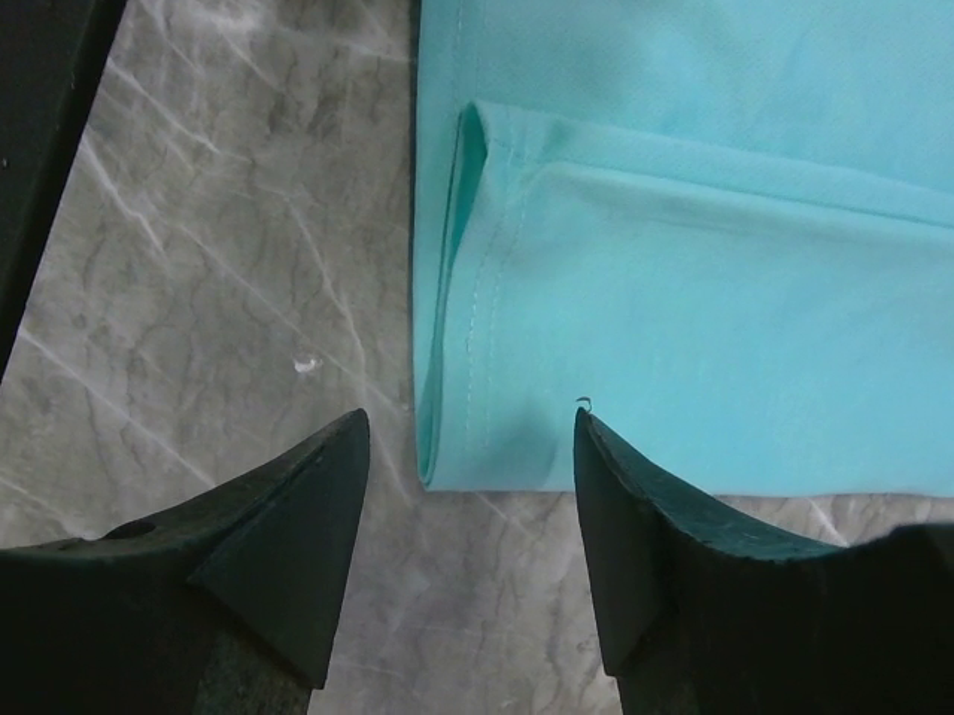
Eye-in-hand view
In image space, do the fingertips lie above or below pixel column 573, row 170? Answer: Below
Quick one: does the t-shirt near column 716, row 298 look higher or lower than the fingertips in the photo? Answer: Higher
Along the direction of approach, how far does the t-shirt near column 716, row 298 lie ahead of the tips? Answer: 5.1 cm
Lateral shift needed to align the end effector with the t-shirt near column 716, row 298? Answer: Right: 7.7 cm
